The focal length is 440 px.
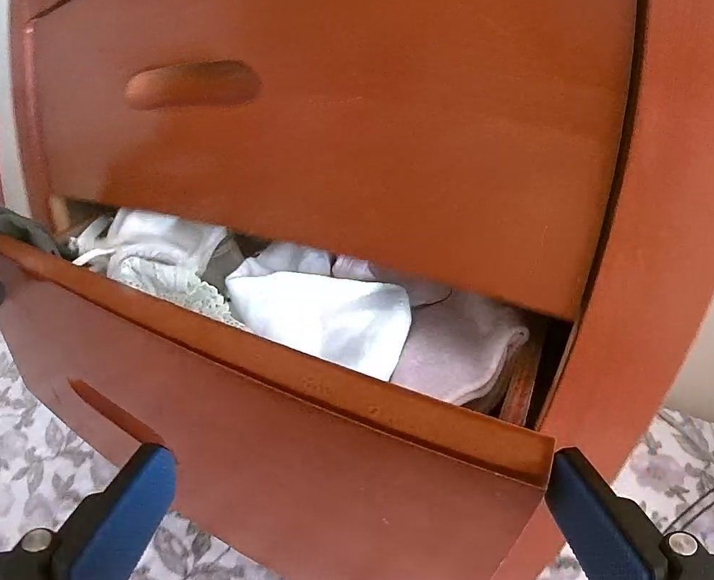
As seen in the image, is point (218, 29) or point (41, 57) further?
point (41, 57)

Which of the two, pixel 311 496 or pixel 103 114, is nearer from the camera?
pixel 311 496

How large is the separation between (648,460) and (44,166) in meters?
0.66

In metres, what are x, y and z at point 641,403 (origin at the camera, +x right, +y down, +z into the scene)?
(0.115, 0.044, 0.147)

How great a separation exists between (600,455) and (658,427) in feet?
1.28

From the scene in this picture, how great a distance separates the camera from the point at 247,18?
0.519 feet

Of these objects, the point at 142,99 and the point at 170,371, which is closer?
the point at 170,371

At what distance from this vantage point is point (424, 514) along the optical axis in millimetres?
118

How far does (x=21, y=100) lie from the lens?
256 millimetres

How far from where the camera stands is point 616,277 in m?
0.14

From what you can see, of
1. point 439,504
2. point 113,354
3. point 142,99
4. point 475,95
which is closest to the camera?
point 439,504

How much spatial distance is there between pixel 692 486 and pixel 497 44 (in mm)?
498

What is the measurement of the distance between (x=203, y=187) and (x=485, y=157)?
140mm

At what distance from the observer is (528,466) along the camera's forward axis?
96 mm

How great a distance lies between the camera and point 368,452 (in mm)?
113

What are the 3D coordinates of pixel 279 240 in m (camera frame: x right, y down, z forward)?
(-0.036, -0.023, 0.202)

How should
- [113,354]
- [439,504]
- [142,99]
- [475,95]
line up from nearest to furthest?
[439,504] < [475,95] < [113,354] < [142,99]

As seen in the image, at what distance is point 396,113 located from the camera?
151 millimetres

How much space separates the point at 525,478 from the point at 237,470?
0.11m

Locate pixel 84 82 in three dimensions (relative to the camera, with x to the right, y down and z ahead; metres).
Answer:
(-0.174, -0.137, 0.221)

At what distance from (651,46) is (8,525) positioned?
56.7cm

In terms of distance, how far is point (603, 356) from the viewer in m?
0.15

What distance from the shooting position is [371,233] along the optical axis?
6.99 inches
